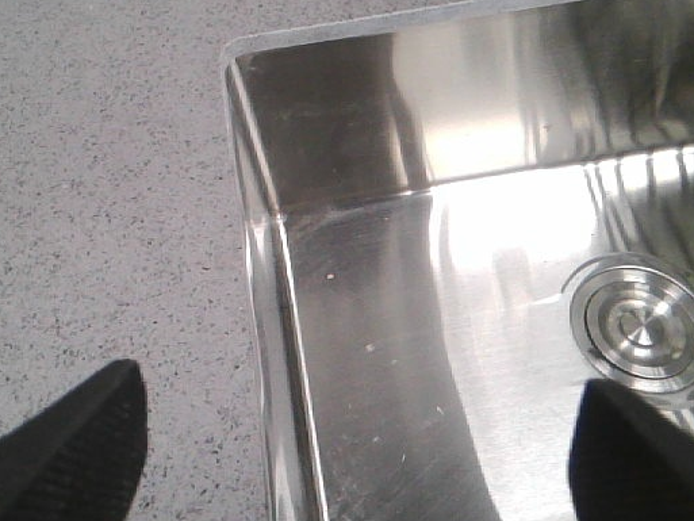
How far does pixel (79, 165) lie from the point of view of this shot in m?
I'd estimate 0.383 m.
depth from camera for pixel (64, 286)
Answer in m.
Estimated at 0.345 m.
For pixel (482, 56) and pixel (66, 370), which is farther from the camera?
pixel (482, 56)
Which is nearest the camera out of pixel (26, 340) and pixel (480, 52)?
Pretty sure it's pixel (26, 340).
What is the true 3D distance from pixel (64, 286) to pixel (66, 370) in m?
They're about 0.047 m apart.
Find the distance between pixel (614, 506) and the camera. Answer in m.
Estimated at 0.099 m.
